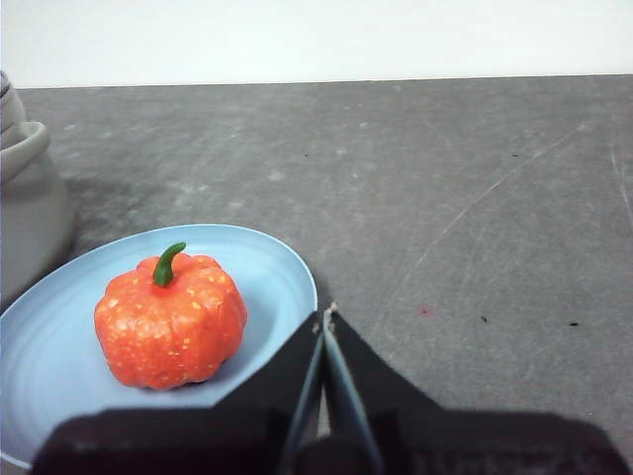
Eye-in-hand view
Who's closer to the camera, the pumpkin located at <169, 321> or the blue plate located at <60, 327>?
The pumpkin

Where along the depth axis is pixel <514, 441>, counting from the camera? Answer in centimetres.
5.3cm

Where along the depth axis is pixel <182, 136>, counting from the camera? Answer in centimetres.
57.4cm

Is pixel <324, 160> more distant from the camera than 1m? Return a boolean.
False

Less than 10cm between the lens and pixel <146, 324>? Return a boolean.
False

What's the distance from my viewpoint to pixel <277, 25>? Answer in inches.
27.5in

